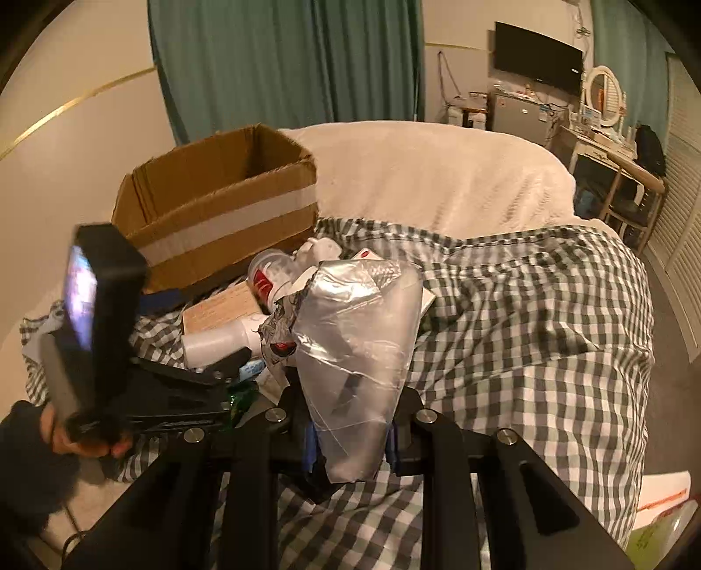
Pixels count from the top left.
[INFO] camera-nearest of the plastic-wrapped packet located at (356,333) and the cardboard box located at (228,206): The plastic-wrapped packet
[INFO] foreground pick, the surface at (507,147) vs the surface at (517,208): The surface at (517,208)
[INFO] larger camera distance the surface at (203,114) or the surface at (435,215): The surface at (203,114)
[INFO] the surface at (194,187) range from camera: 41.9 cm
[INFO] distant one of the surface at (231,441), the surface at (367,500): The surface at (367,500)
